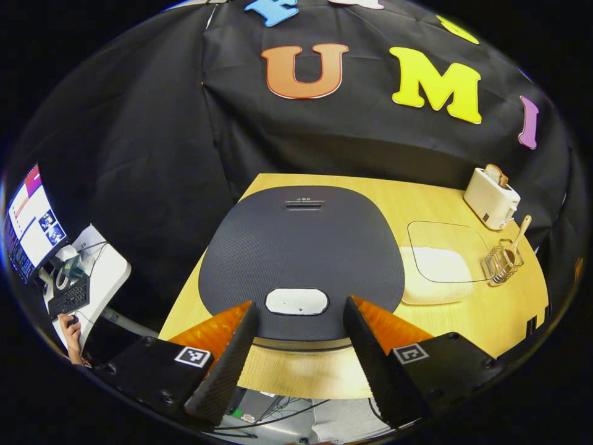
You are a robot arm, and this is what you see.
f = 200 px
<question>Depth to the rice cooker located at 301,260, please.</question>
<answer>191 millimetres</answer>
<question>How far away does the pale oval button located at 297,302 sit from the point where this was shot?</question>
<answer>153 millimetres</answer>
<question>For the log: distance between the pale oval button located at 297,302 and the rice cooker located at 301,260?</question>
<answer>51 millimetres</answer>
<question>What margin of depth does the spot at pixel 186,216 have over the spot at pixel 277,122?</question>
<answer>190 millimetres</answer>
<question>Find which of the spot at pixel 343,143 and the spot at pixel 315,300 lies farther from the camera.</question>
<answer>the spot at pixel 343,143</answer>
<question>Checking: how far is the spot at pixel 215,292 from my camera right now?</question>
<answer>165 millimetres</answer>
